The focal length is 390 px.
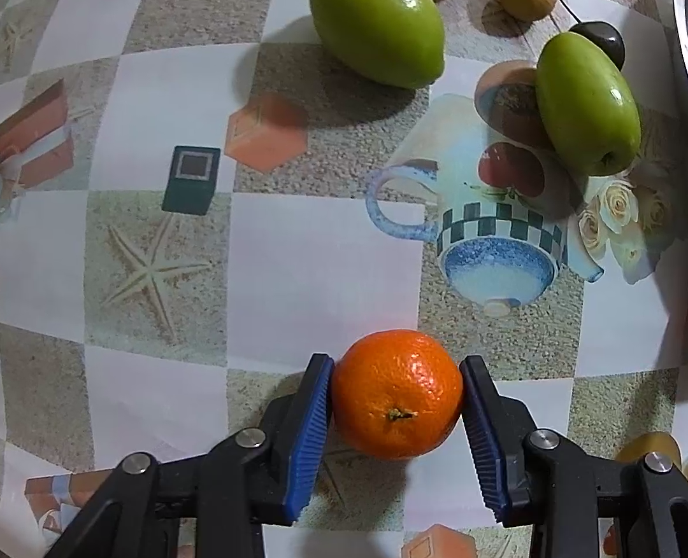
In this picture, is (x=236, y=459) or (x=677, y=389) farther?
(x=677, y=389)

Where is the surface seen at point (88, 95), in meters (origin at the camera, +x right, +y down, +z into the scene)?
(-0.116, -0.078, 0.132)

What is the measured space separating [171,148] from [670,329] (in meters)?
0.225

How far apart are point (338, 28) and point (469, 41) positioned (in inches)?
2.33

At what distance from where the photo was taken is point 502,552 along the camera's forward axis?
0.411 ft

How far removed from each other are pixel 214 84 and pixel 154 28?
0.159 feet

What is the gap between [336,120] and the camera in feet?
0.427

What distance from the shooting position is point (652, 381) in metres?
0.132

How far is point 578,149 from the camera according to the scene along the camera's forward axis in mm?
108

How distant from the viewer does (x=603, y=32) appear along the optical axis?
10.9 centimetres

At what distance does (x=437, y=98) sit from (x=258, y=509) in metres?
0.138

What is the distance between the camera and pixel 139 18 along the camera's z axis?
0.130 m

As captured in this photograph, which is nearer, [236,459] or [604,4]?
[236,459]

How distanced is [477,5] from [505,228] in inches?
3.83

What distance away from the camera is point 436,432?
0.322ft

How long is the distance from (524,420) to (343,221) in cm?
8.4

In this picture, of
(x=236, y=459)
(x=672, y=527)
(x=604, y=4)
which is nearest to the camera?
(x=672, y=527)

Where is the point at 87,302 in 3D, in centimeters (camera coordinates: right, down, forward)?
(-10.5, 1.1, 13.5)

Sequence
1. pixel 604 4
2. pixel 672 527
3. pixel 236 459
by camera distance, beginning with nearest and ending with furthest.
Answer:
1. pixel 672 527
2. pixel 236 459
3. pixel 604 4

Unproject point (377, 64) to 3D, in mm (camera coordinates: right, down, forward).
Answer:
(9, -68, 110)

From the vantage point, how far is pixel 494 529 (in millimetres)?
128

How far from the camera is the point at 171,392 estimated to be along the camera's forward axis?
0.444ft
